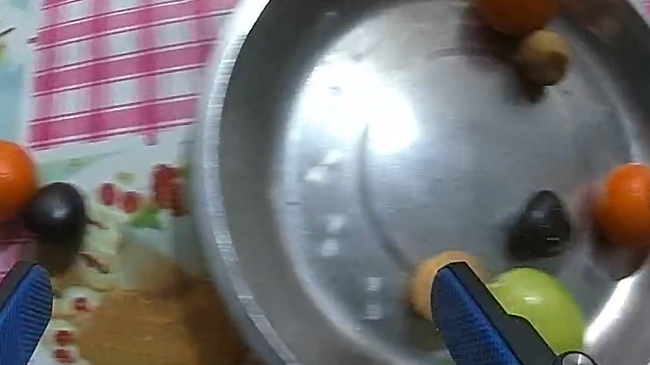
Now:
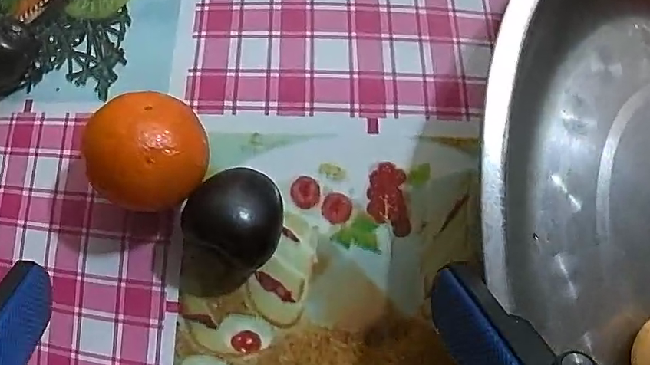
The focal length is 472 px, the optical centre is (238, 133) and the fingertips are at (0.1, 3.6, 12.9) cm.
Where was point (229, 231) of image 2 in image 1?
[47, 225]
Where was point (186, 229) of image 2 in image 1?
[24, 227]
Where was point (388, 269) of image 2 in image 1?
[172, 241]
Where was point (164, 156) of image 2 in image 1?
out of view
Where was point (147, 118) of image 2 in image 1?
out of view
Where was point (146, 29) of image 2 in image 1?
[3, 96]
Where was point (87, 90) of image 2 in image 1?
out of view
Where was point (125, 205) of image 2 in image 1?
out of view
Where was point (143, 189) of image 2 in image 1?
out of view
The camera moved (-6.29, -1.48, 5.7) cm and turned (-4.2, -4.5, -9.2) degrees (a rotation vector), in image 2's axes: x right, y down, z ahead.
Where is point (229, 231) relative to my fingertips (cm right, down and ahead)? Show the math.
In image 1: (47, 225)
Lens distortion: too large to triangulate
Estimated depth ≈ 12.2 cm
Right of the camera = (x - centre x) * depth / focal length = (229 - 238) * 12.2 / 472 = -0.2 cm
Down from the camera = (y - centre y) * depth / focal length = (231 - 133) * 12.2 / 472 = 2.5 cm
From the fingertips = (right, down, depth) - fingertips = (-0.2, 2.5, 12.2) - (0.1, 3.6, 12.9) = (-0.3, -1.1, -0.7) cm
Between the fingers? maybe
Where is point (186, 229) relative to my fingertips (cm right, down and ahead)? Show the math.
In image 1: (24, 227)
Lens distortion: too large to triangulate
Estimated depth ≈ 12.8 cm
Right of the camera = (x - centre x) * depth / focal length = (186 - 238) * 12.8 / 472 = -1.4 cm
Down from the camera = (y - centre y) * depth / focal length = (229 - 133) * 12.8 / 472 = 2.6 cm
From the fingertips = (right, down, depth) - fingertips = (-1.4, 2.6, 12.8) - (0.1, 3.6, 12.9) = (-1.5, -1.0, -0.1) cm
Between the fingers? yes
